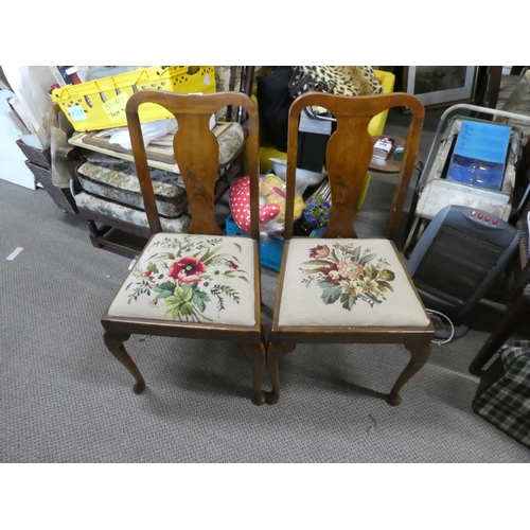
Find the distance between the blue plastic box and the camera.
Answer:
Estimated at 1.78 m.
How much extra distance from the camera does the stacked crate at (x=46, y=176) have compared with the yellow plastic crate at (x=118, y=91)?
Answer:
Around 0.41 m, I think.
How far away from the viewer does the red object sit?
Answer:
Estimated at 1.69 m.
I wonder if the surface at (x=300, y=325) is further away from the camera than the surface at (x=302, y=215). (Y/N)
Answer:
N
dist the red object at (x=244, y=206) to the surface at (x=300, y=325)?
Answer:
Approximately 0.61 m.
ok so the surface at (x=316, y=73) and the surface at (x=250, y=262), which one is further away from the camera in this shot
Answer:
Looks like the surface at (x=316, y=73).
